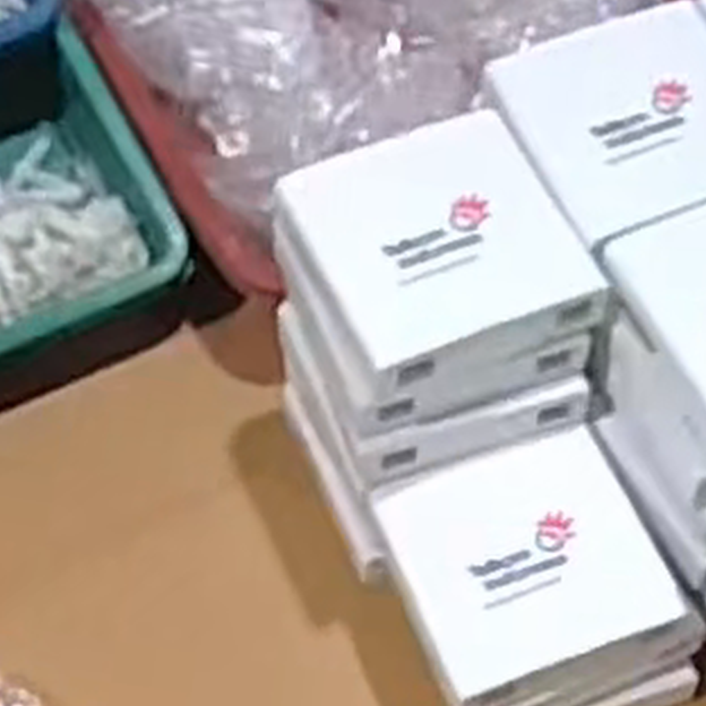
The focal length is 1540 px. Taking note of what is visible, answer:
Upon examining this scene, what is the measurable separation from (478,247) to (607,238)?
0.144ft

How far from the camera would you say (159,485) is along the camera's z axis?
24.00 inches

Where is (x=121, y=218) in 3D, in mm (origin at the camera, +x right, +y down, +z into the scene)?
(-96, -55, 651)

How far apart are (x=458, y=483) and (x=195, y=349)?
0.148 meters

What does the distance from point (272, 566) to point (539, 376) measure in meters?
0.136

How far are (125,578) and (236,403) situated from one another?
0.086 m

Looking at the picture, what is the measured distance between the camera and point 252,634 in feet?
1.878

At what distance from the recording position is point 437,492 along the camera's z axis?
0.535 meters

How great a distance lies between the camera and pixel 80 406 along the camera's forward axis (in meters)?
0.622

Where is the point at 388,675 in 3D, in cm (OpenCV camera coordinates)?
(1.3, 11.9, 56.1)

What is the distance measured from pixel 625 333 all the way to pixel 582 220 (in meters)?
0.041

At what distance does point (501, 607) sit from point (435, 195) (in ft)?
0.462

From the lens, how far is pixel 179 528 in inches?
23.62

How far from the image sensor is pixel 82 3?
0.672 m

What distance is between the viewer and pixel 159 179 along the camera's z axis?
0.640m

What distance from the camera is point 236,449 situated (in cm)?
61.7

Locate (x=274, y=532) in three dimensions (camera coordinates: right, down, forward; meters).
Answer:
(-0.031, 0.071, 0.599)

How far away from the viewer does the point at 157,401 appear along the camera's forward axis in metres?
0.626
